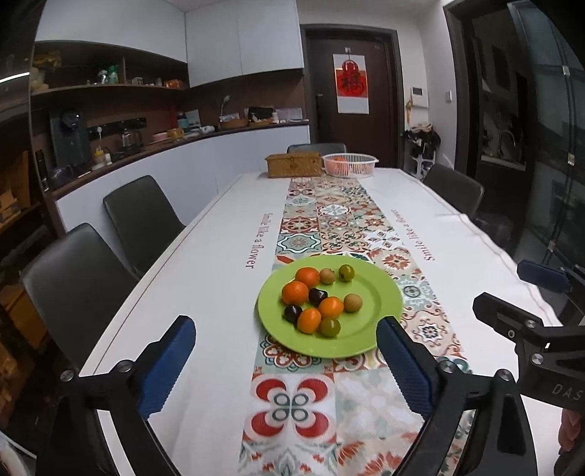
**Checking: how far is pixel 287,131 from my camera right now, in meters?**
approximately 1.855 meters

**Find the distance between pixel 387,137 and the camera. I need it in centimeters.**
approximately 220.8 centimeters

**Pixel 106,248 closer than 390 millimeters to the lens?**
no

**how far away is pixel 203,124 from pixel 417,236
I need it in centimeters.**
approximately 225.8 centimeters

